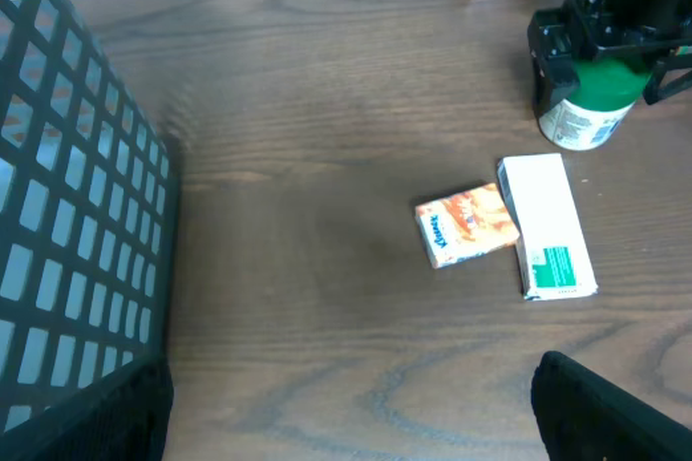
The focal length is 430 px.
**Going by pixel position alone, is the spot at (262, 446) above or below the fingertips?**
below

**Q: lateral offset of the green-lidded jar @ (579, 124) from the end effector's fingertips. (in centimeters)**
right: 19.7

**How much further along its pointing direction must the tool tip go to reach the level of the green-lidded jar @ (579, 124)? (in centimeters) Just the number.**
29.9

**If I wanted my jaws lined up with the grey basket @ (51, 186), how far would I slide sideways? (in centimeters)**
left: 16.6

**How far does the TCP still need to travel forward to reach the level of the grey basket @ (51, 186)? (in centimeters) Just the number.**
15.0

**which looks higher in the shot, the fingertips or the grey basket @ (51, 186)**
the grey basket @ (51, 186)

